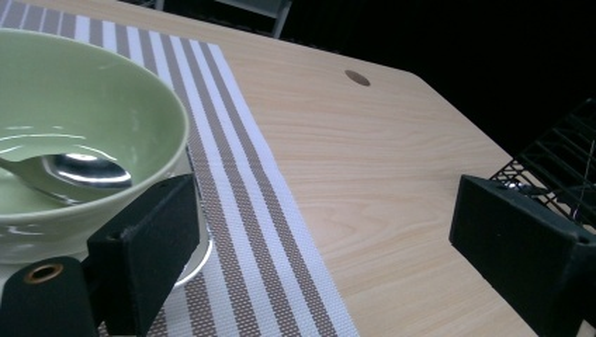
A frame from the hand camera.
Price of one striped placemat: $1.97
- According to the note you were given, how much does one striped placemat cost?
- One striped placemat costs $1.97.
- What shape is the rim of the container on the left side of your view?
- Its rim is round.
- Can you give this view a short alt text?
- A green bowl with a metal spoon in it sits on a striped placemat, seen between two black gripper fingers.
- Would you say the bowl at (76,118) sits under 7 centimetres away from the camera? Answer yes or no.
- no
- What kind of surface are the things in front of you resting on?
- A light wood-look table with a striped mat
